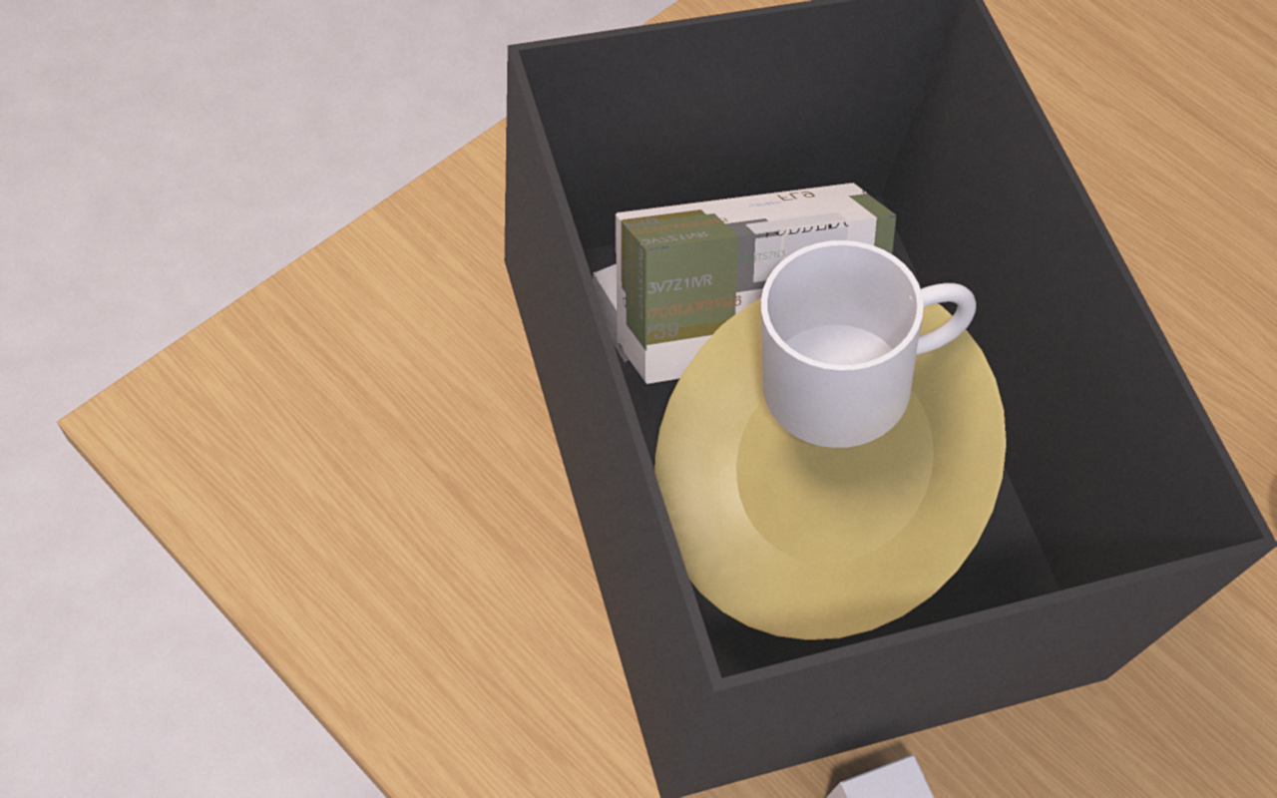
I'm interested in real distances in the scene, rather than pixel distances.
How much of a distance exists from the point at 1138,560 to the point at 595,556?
1.074 ft

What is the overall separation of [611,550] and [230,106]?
1.535 m

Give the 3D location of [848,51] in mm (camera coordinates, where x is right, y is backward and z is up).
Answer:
(136, -886, 225)

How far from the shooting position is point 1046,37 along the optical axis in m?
1.153

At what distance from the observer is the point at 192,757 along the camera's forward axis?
1625 mm

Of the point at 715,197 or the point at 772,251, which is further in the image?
the point at 715,197

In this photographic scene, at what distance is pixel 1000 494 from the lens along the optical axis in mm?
932

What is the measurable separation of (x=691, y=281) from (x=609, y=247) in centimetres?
16.9

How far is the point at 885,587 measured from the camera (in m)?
0.777

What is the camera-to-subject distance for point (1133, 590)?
0.681 meters

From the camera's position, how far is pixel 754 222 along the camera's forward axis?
86.1 cm

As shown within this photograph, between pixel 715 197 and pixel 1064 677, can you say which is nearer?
pixel 1064 677

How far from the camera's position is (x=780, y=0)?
1145 millimetres

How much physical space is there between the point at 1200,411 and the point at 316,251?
0.598 m

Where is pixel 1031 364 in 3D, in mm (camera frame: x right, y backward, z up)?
(252, -879, 22)

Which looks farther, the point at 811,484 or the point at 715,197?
the point at 715,197

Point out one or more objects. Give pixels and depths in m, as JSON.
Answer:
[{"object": "plate", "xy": [822, 507], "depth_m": 0.821}]

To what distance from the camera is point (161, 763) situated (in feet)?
5.310
